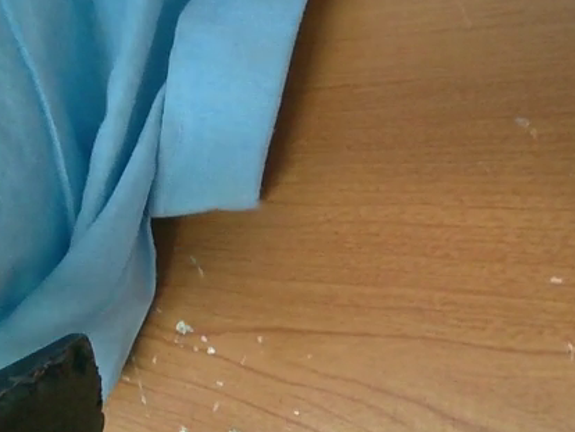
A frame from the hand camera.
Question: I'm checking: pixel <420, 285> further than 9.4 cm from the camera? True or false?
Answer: True

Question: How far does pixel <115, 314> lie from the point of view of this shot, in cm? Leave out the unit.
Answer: 22

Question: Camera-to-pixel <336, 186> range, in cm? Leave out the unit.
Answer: 19

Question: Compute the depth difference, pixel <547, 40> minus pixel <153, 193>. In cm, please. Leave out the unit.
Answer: -5

